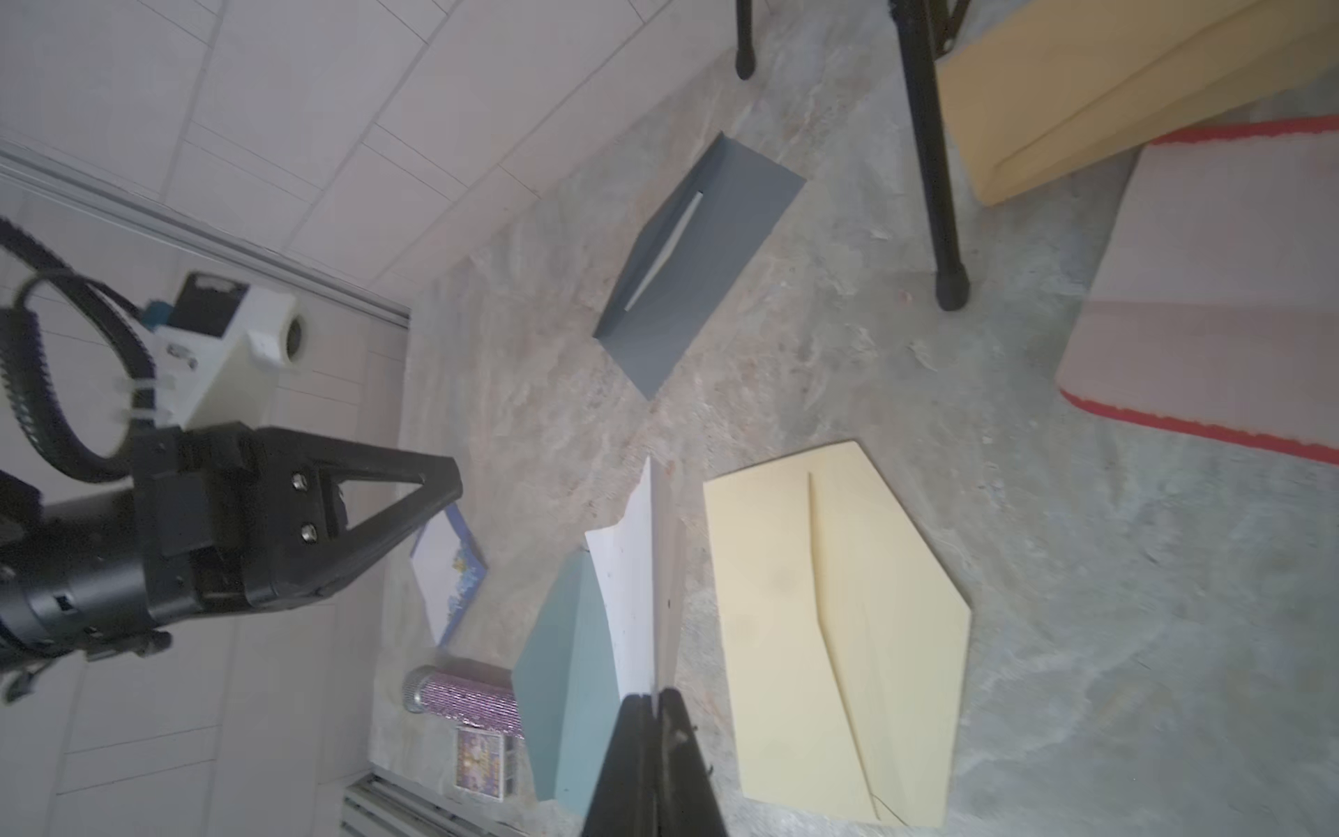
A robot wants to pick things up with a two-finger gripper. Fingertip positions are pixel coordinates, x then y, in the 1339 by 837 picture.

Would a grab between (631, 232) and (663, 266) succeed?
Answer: Yes

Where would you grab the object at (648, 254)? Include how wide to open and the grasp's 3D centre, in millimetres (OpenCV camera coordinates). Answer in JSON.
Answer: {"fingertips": [[635, 225], [662, 269]], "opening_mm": 73, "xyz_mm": [0, -193, 494]}

